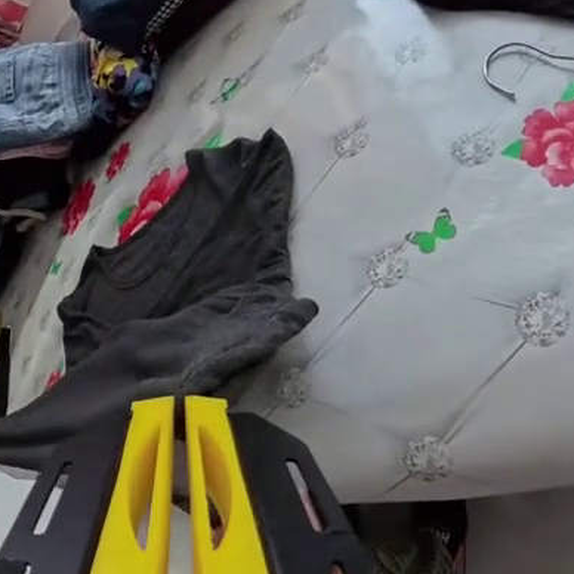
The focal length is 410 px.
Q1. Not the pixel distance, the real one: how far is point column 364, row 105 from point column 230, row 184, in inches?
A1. approx. 6.3 inches

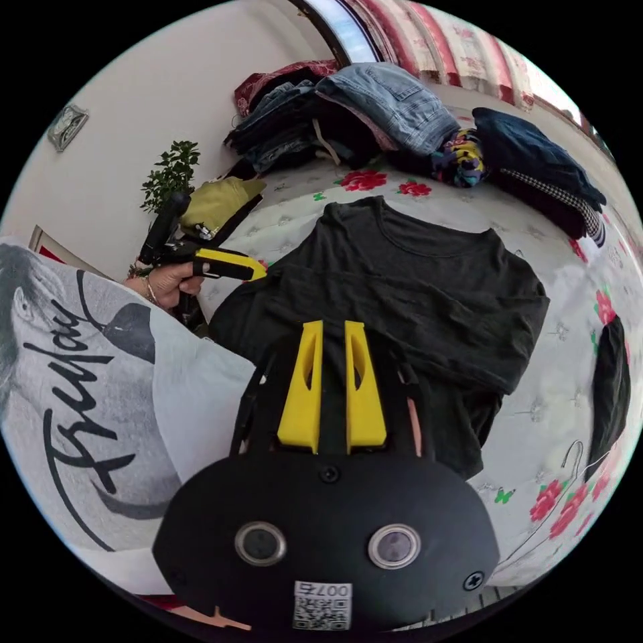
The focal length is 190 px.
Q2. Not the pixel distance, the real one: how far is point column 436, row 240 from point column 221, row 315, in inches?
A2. approx. 18.0 inches

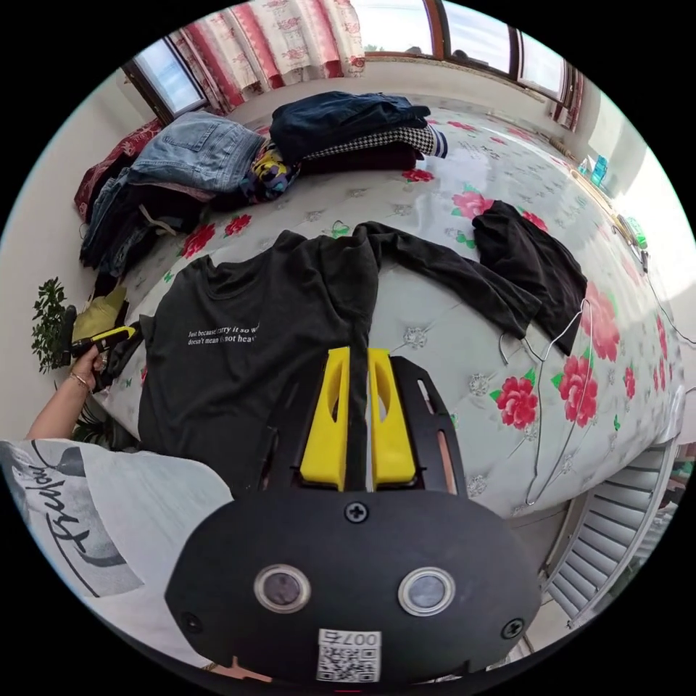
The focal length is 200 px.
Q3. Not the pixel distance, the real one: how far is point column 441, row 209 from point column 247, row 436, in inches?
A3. approx. 21.7 inches

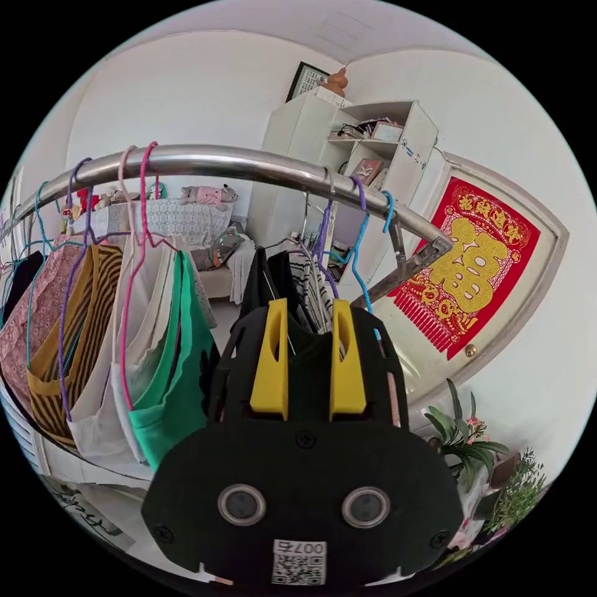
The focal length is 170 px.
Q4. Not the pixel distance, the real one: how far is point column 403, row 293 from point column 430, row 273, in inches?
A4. approx. 7.8 inches

